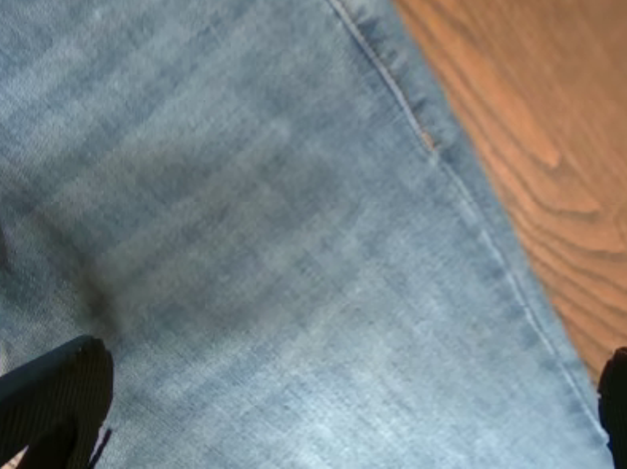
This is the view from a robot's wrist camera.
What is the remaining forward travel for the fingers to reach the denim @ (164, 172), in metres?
approx. 0.110 metres
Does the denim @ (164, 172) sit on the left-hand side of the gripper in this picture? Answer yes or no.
yes
